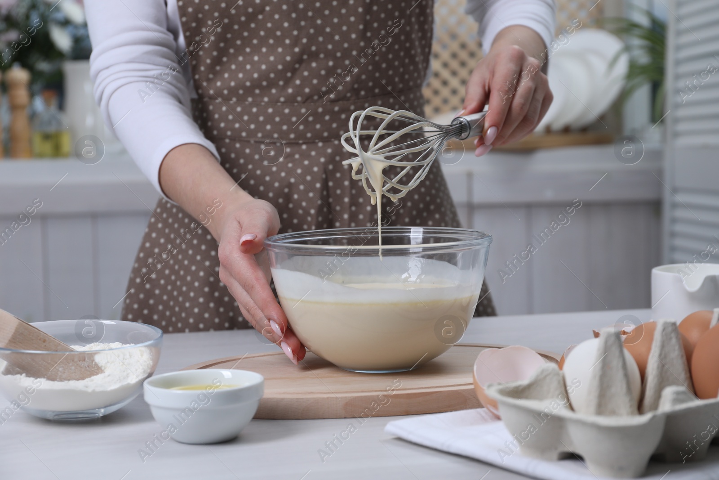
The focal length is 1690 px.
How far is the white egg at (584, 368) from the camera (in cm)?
111.8
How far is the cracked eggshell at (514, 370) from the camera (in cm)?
122.2
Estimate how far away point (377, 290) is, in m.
1.342
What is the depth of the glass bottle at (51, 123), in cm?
331.2
